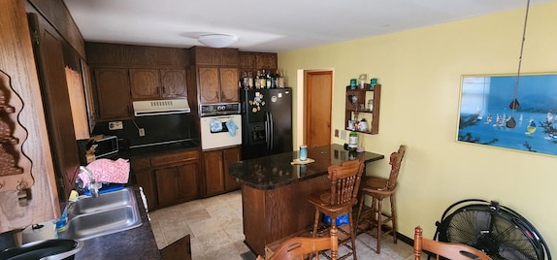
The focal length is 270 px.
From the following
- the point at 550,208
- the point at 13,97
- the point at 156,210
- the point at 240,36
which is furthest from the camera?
the point at 156,210

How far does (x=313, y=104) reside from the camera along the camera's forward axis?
4532 mm

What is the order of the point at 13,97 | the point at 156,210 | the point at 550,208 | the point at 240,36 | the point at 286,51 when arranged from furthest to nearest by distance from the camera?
the point at 286,51 → the point at 156,210 → the point at 240,36 → the point at 550,208 → the point at 13,97

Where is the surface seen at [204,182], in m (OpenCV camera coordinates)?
(-1.15, 0.82, 4.07)

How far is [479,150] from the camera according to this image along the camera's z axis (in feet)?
7.54

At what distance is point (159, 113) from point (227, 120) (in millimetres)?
964

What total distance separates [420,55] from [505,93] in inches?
31.6

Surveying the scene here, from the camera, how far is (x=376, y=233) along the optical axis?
123 inches

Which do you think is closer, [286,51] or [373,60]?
[373,60]

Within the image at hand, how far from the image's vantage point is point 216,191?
166 inches

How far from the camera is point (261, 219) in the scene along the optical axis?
2571mm

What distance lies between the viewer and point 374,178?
3095 mm

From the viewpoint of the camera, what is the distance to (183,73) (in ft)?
13.2

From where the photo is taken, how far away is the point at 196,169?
4011 millimetres

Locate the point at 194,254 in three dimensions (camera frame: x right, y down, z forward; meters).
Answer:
(-0.89, 1.32, 2.80)

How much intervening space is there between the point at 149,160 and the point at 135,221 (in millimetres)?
2020

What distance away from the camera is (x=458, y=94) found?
240cm

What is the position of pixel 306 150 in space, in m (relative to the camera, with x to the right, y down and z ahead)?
(0.30, 0.23, 2.88)

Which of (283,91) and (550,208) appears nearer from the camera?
(550,208)

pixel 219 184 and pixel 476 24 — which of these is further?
pixel 219 184

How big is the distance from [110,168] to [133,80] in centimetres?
191

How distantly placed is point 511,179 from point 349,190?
126 centimetres

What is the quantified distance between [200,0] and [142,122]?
285cm
